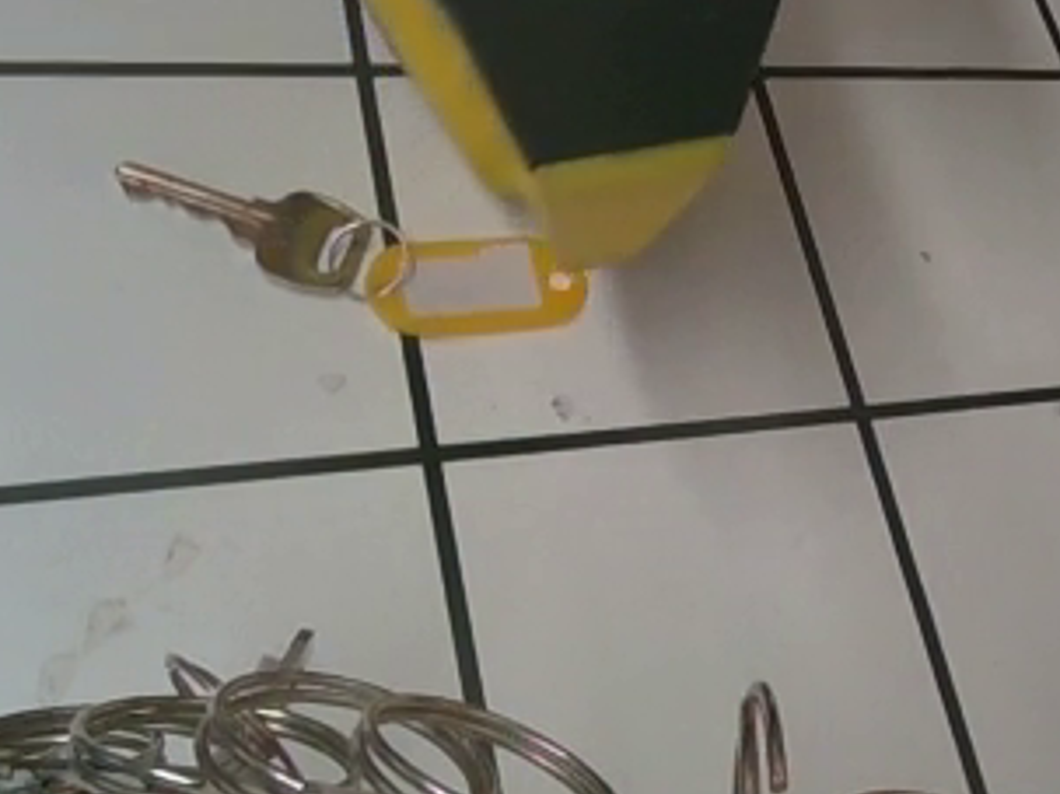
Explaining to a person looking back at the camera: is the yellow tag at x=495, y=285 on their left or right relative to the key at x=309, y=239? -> left
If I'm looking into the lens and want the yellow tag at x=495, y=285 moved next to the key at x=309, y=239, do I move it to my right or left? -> right
